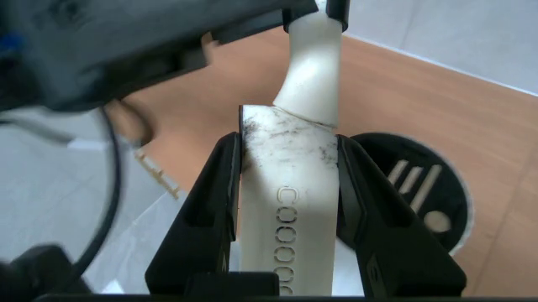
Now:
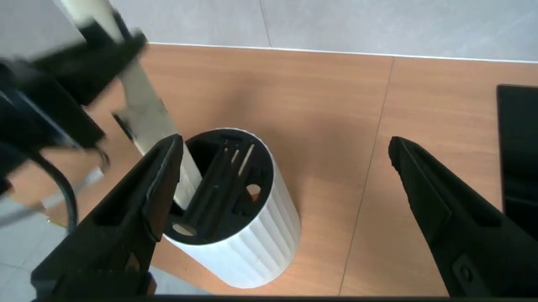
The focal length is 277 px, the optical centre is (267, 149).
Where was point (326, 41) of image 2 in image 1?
[473, 61]
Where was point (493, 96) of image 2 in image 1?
out of view
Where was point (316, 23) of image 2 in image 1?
[473, 39]
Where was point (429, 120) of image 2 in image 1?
out of view
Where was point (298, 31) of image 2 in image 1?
[445, 42]
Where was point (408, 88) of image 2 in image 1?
out of view
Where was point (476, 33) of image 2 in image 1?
out of view
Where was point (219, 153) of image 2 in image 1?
[395, 162]
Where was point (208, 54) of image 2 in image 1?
hidden
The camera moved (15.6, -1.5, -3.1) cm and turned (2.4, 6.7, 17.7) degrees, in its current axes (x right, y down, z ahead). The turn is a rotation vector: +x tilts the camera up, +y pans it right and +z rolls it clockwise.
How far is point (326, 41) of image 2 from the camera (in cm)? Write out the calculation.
Match in image 1: (473, 61)
Lens distortion: small
Corrected for the turn = (473, 61) rotated by (-2.4, -6.7, -17.7) degrees = (394, 30)
Shift in x = 394 - 326 = 68 px
Pixels from centre = 394 - 267 = 127 px
Depth = (focal length * move right - pixels from centre * move ahead) / shift = (277 * 15.6 - 127 * (-3.1)) / 68 = (4321.2 - (-393.7)) / 68 = 4714.9 / 68 = 69.3 cm
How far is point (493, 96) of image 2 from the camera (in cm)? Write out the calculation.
Match in image 1: out of view, so can't triangulate
Depth ≈ 53.7 cm
